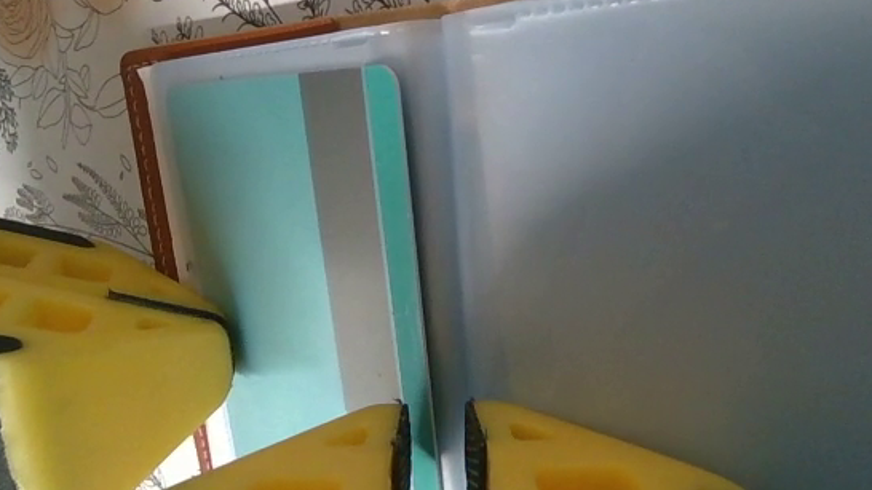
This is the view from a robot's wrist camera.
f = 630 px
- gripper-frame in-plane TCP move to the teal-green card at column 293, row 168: left 23 millimetres / up 33 millimetres
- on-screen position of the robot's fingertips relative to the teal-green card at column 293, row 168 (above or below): below
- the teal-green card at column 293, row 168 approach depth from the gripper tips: 22 millimetres
